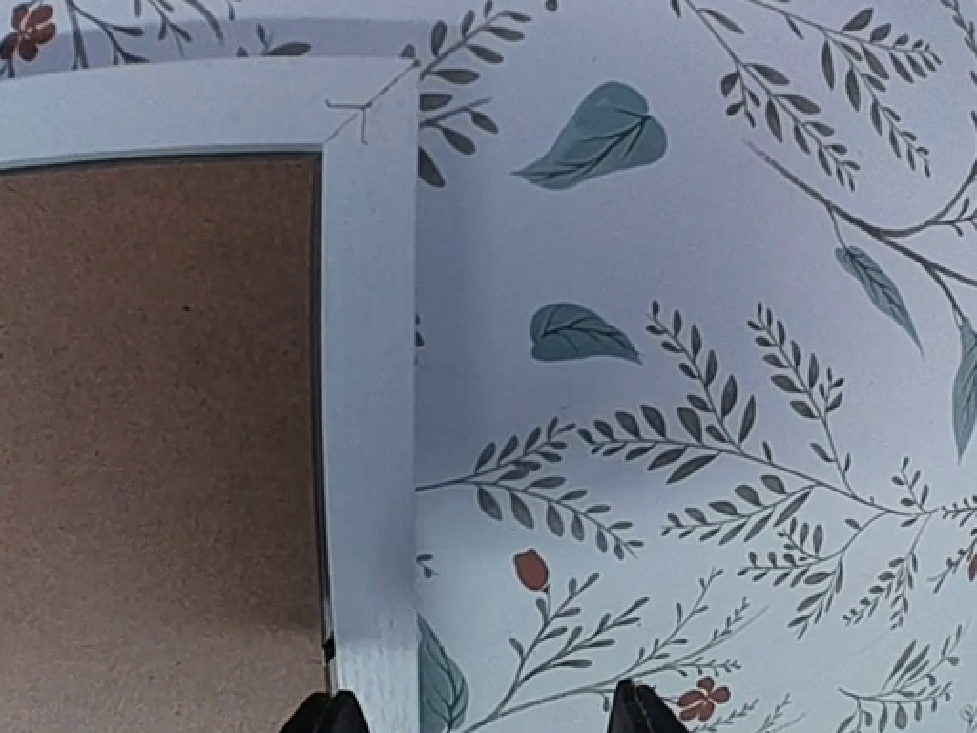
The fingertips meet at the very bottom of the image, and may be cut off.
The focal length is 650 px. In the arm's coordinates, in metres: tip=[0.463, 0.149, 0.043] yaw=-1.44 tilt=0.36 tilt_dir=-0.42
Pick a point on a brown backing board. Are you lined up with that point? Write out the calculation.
Brown backing board: at (92, 611)
Where the gripper would land: (444, 623)
Error right in the image ~ -0.069 m
Error up in the image ~ 0.010 m
Image right, in the arm's axes = (cos(yaw), sin(yaw)) = (cos(-1.44), sin(-1.44)) = (0.130, -0.991)
Image up, in the arm's axes = (-sin(yaw), cos(yaw)) = (0.991, 0.130)
Move = error right * image right + error up * image up = -0.069 * (0.130, -0.991) + 0.010 * (0.991, 0.130) = (0.001, 0.070) m
Goal = tip + move = (0.463, 0.149) + (0.001, 0.070) = (0.464, 0.219) m
Length of the move = sqrt(0.001**2 + 0.070**2) = 0.070 m
Lined up (within 0.02 m)? 0.070 >= 0.02, so no
